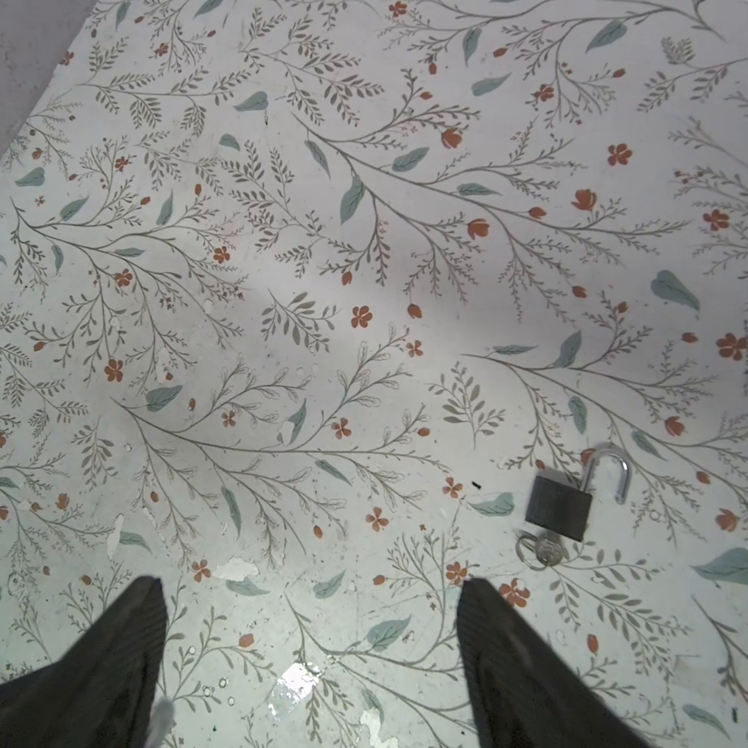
Q1. Find the open silver shackle and give the pixel.
A1. (x=614, y=469)

